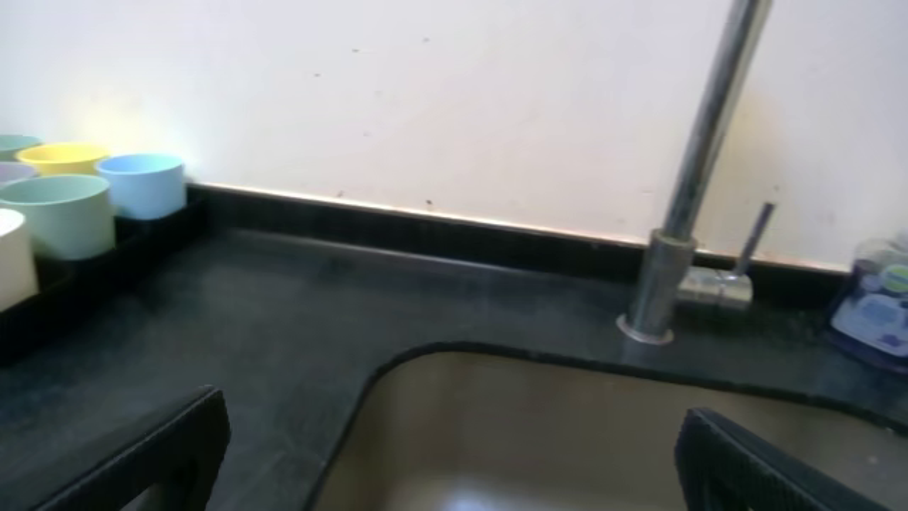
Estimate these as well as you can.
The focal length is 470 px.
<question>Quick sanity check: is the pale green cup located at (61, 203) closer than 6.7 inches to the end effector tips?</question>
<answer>no</answer>
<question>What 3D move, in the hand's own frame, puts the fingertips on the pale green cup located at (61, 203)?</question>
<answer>left 12.5 inches / down 2.3 inches / forward 10.6 inches</answer>
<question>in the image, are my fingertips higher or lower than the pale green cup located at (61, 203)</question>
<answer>lower</answer>
